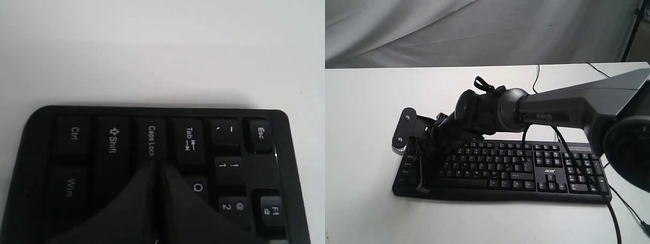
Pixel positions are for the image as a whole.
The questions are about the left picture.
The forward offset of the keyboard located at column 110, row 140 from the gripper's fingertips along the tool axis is 0.016m.
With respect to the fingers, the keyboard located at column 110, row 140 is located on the left.
